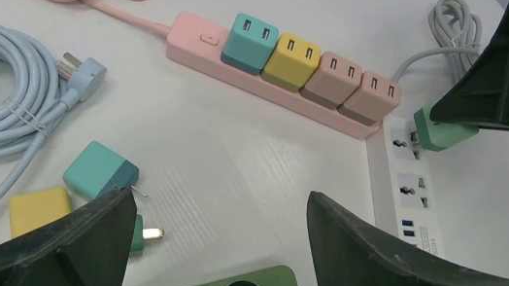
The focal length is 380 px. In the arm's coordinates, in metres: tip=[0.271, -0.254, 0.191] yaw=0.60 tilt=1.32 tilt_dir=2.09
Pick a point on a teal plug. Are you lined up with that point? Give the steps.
Teal plug: pixel (252, 39)
Where the gripper would land if lowered vertically: (167, 260)
Error right in the image ~ 0.050 m
Error up in the image ~ 0.176 m
Image right, in the arm's axes = (cos(yaw), sin(yaw)) = (cos(0.60), sin(0.60)) = (0.825, 0.565)
Image up, in the arm's axes = (-sin(yaw), cos(yaw)) = (-0.565, 0.825)
Move = error right * image right + error up * image up = 0.050 * (0.825, 0.565) + 0.176 * (-0.565, 0.825) = (-0.058, 0.173) m
New position = tip + move = (0.271, -0.254) + (-0.058, 0.173) = (0.213, -0.081) m
Distance to move = sqrt((-0.058)**2 + 0.173**2) = 0.182 m
Lined up (within 0.02 m)? 0.182 >= 0.02, so no
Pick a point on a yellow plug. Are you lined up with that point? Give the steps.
Yellow plug: pixel (34, 209)
Where the gripper would land if lowered vertically: (167, 260)
Error right in the image ~ -0.101 m
Error up in the image ~ 0.027 m
Image right, in the arm's axes = (cos(yaw), sin(yaw)) = (cos(0.60), sin(0.60)) = (0.825, 0.565)
Image up, in the arm's axes = (-sin(yaw), cos(yaw)) = (-0.565, 0.825)
Move = error right * image right + error up * image up = -0.101 * (0.825, 0.565) + 0.027 * (-0.565, 0.825) = (-0.099, -0.035) m
New position = tip + move = (0.271, -0.254) + (-0.099, -0.035) = (0.172, -0.289) m
Distance to move = sqrt((-0.099)**2 + (-0.035)**2) = 0.105 m
Lined up (within 0.02 m)? 0.105 >= 0.02, so no
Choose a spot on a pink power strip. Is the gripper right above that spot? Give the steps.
Pink power strip: pixel (195, 39)
Where the gripper would land if lowered vertically: (167, 260)
Error right in the image ~ 0.008 m
Error up in the image ~ 0.202 m
Image right, in the arm's axes = (cos(yaw), sin(yaw)) = (cos(0.60), sin(0.60)) = (0.825, 0.565)
Image up, in the arm's axes = (-sin(yaw), cos(yaw)) = (-0.565, 0.825)
Move = error right * image right + error up * image up = 0.008 * (0.825, 0.565) + 0.202 * (-0.565, 0.825) = (-0.108, 0.171) m
New position = tip + move = (0.271, -0.254) + (-0.108, 0.171) = (0.163, -0.083) m
Distance to move = sqrt((-0.108)**2 + 0.171**2) = 0.202 m
Lined up (within 0.02 m)? 0.202 >= 0.02, so no
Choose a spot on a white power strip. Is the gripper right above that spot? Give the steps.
White power strip: pixel (403, 195)
Where the gripper would land if lowered vertically: (167, 260)
Error right in the image ~ 0.216 m
Error up in the image ~ 0.066 m
Image right, in the arm's axes = (cos(yaw), sin(yaw)) = (cos(0.60), sin(0.60)) = (0.825, 0.565)
Image up, in the arm's axes = (-sin(yaw), cos(yaw)) = (-0.565, 0.825)
Move = error right * image right + error up * image up = 0.216 * (0.825, 0.565) + 0.066 * (-0.565, 0.825) = (0.141, 0.176) m
New position = tip + move = (0.271, -0.254) + (0.141, 0.176) = (0.412, -0.078) m
Distance to move = sqrt(0.141**2 + 0.176**2) = 0.226 m
Lined up (within 0.02 m)? 0.226 >= 0.02, so no
